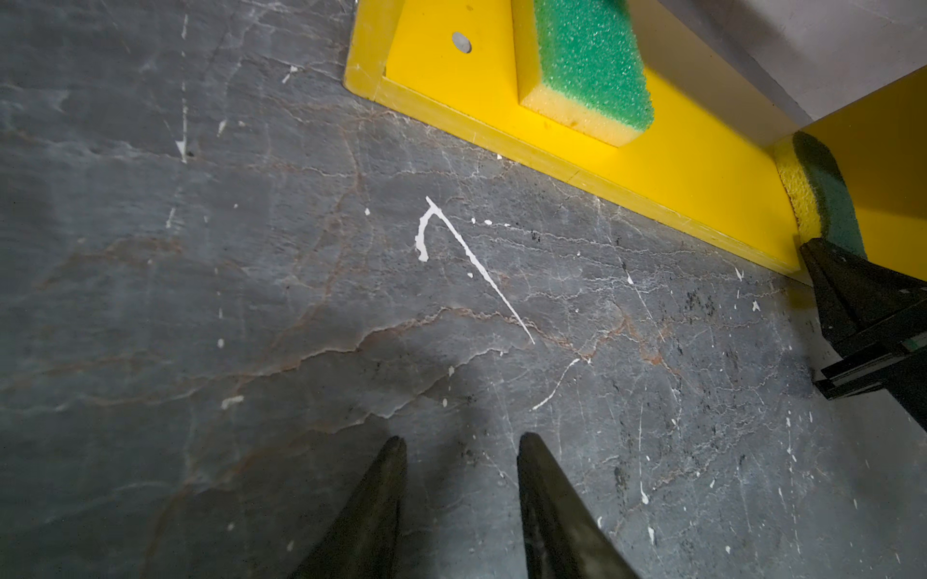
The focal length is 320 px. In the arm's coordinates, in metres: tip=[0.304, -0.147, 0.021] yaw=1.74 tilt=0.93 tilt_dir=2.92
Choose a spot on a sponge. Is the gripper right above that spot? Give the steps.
Sponge: pixel (577, 57)
Where the gripper would land: (442, 457)
Error right in the picture ~ 0.045 m
Error up in the picture ~ 0.150 m
Picture right, in the arm's axes = (cos(yaw), sin(yaw)) = (cos(1.74), sin(1.74)) = (-0.168, 0.986)
Picture up, in the arm's axes = (-sin(yaw), cos(yaw)) = (-0.986, -0.168)
Move = error right * picture right + error up * picture up = 0.045 * (-0.168, 0.986) + 0.150 * (-0.986, -0.168) = (-0.155, 0.019) m
Goal = tip + move = (0.304, -0.147) + (-0.155, 0.019) = (0.149, -0.128) m
Length of the move = sqrt((-0.155)**2 + 0.019**2) = 0.156 m
Lined up (within 0.02 m)? 0.156 >= 0.02, so no
